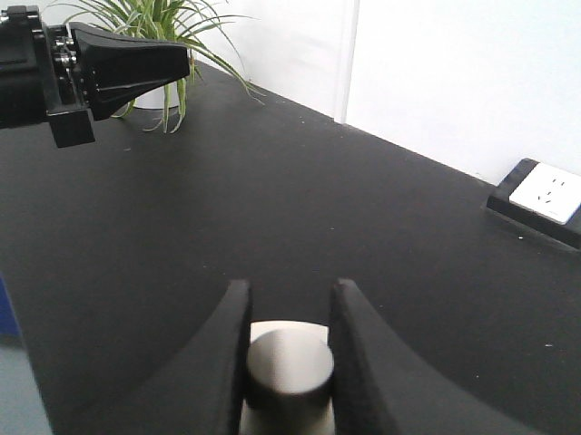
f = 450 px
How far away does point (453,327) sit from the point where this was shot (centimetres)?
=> It's about 48.6 centimetres away.
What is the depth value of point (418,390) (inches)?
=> 2.8 inches or so.
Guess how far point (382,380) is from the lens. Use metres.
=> Somewhere near 0.075 metres.
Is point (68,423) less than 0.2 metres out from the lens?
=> No.
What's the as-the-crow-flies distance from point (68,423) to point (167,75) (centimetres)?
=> roughly 29.6 centimetres
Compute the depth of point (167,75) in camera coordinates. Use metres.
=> 0.315 metres, roughly.
